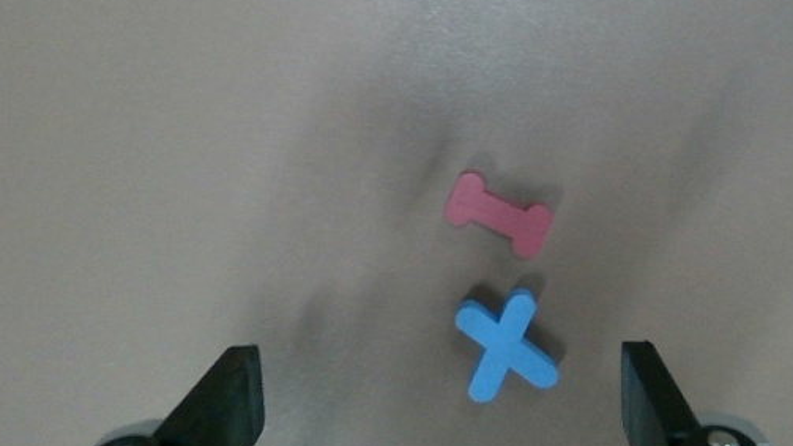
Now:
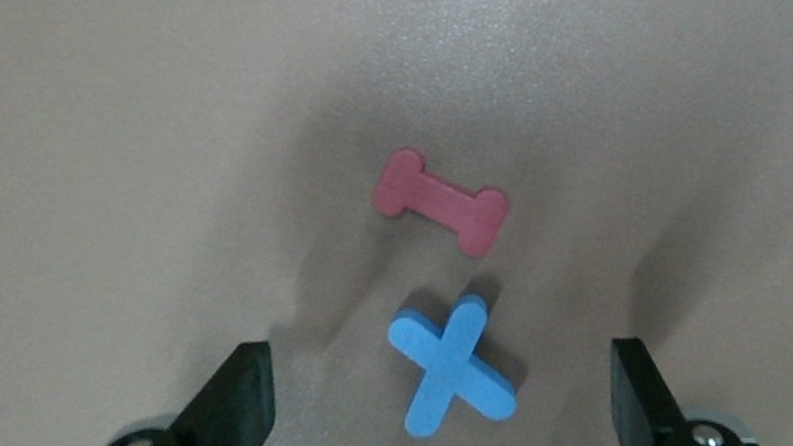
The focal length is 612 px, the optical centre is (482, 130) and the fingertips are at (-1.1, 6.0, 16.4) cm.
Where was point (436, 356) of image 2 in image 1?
[494, 338]
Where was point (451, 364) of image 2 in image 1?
[506, 344]
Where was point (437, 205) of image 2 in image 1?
[495, 217]
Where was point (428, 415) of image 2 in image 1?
[487, 384]
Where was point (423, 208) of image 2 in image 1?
[484, 220]
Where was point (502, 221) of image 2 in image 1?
[547, 229]
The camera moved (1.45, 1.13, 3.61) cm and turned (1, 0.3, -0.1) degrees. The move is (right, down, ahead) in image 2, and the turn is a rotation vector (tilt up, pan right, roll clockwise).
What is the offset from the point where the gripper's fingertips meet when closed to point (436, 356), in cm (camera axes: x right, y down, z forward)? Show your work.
In image 1: (494, 338)
Lens distortion: small
Corrected for the turn = (494, 338) rotated by (-1, -0.3, 0.1) degrees = (490, 350)
Shift in x = 490 - 436 = 54 px
Pixels from centre = 490 - 482 = 8 px
Depth = (focal length * move right - pixels from centre * move ahead) / shift = (612 * 1.45 - 8 * 3.61) / 54 = (887.4 - 28.88) / 54 = 858.52 / 54 = 15.9 cm
Right of the camera = (x - centre x) * depth / focal length = (436 - 482) * 15.9 / 612 = -1.2 cm
Down from the camera = (y - centre y) * depth / focal length = (356 - 130) * 15.9 / 612 = 5.9 cm
Offset = (right, down, depth) - fingertips = (-1.2, 5.9, 15.9) - (-1.1, 6.0, 16.4) = (-0.1, -0.1, -0.5) cm
Between the fingers? yes
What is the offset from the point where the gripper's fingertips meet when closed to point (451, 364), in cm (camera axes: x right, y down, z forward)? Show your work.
In image 1: (506, 344)
Lens distortion: small
Corrected for the turn = (506, 344) rotated by (-1, -0.3, 0.1) degrees = (503, 356)
Shift in x = 503 - 451 = 52 px
Pixels from centre = 503 - 482 = 21 px
Depth = (focal length * move right - pixels from centre * move ahead) / shift = (612 * 1.45 - 21 * 3.61) / 52 = (887.4 - 75.81) / 52 = 811.59 / 52 = 15.6 cm
Right of the camera = (x - centre x) * depth / focal length = (451 - 482) * 15.6 / 612 = -0.8 cm
Down from the camera = (y - centre y) * depth / focal length = (364 - 130) * 15.6 / 612 = 6.0 cm
Offset = (right, down, depth) - fingertips = (-0.8, 6.0, 15.6) - (-1.1, 6.0, 16.4) = (0.3, 0.0, -0.8) cm
Between the fingers? yes
